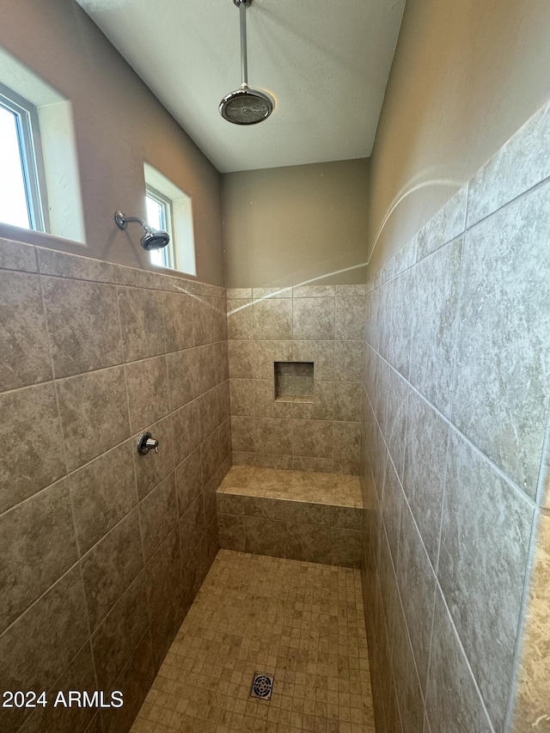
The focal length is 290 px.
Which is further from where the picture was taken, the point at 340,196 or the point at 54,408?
the point at 340,196

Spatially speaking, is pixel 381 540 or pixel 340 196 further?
pixel 340 196

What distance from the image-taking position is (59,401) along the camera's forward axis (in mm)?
866

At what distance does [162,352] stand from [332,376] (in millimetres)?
1249

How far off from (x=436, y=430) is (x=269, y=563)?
1925mm

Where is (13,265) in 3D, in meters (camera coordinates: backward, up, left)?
(-0.74, 0.26, 0.67)

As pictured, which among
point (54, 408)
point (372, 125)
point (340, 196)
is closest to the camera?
point (54, 408)

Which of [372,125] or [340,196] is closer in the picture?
[372,125]

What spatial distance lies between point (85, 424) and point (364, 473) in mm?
1519

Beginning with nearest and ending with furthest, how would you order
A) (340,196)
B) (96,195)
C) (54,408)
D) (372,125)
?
(54,408) < (96,195) < (372,125) < (340,196)

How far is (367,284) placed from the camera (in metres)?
1.97

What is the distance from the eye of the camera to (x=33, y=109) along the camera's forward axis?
0.90m

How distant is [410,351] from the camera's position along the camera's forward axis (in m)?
0.78

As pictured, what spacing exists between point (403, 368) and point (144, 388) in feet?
3.35

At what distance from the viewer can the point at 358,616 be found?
1.63m

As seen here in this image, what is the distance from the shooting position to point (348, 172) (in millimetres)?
1992

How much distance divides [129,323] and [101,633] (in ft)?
3.66

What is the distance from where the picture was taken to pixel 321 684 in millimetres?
1326

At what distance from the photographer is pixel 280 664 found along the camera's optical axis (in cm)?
140

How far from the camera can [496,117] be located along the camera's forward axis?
413 mm

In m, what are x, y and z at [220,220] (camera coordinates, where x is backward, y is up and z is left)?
(-2.14, 1.07, 0.40)

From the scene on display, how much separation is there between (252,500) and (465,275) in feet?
6.38

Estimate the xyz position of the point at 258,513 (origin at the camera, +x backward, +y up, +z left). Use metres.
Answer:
(-2.02, -1.02, 0.12)
